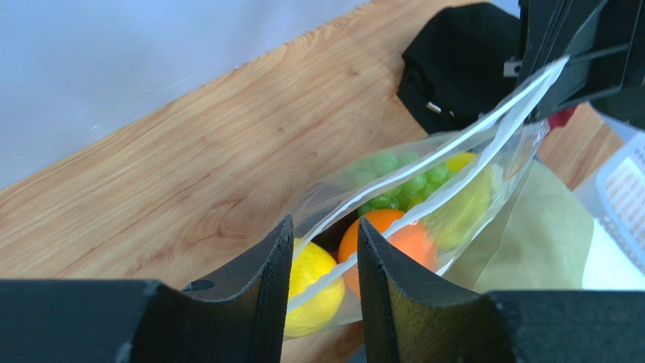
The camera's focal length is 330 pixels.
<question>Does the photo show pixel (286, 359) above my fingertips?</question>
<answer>no</answer>
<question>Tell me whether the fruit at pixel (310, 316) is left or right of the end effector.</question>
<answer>left</answer>
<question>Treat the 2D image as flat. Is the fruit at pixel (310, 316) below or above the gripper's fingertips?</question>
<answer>below</answer>
